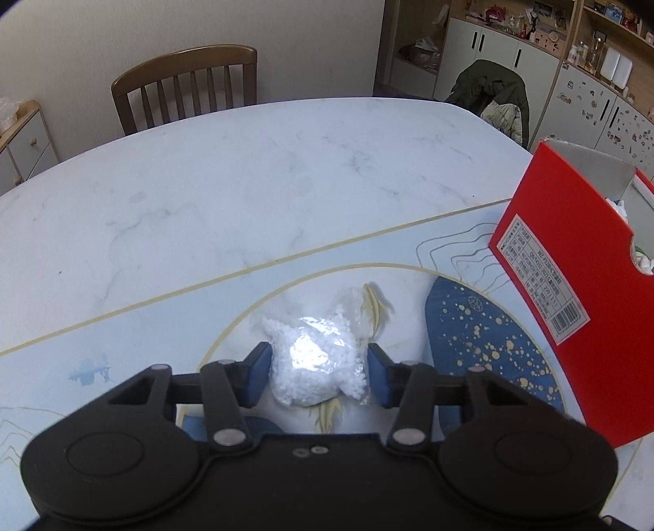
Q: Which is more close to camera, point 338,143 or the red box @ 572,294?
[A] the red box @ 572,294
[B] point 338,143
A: A
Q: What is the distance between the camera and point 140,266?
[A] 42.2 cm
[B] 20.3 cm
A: B
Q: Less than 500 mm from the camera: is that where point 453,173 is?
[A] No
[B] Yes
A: B
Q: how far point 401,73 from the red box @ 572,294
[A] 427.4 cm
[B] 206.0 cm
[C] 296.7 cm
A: C
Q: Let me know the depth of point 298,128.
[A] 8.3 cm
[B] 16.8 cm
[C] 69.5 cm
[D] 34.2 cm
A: D
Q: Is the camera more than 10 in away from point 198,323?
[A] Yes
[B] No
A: B
